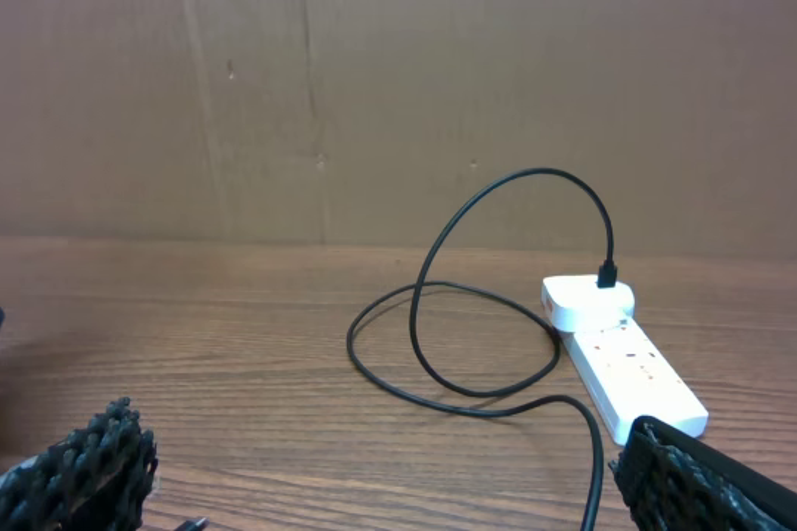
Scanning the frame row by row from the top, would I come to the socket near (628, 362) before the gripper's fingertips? Yes
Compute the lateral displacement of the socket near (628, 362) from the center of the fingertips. Right 0.178 meters
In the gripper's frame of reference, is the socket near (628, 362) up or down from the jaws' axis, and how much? Down 0.150 meters
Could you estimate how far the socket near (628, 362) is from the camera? Approx. 0.367 meters
